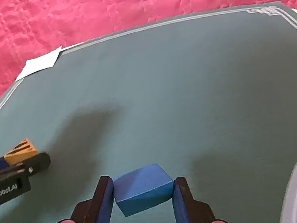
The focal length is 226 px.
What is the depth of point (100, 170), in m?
0.245
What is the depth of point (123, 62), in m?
0.426
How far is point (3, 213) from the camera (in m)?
0.237
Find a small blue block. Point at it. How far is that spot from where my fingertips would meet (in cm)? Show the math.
Where the fingertips would meet: at (142, 186), depth ~ 12.9 cm
Small blue block: at (143, 191), depth ~ 10.9 cm
Forward = object depth - fingertip depth = 10.9 - 12.9 = -2.0 cm
Right of the fingertips ~ 0.0 cm
Down from the fingertips ~ -0.3 cm
Distance = sqrt(forward**2 + right**2 + down**2) = sqrt((-2.0)**2 + 0.0**2 + (-0.3)**2) = 2.0 cm
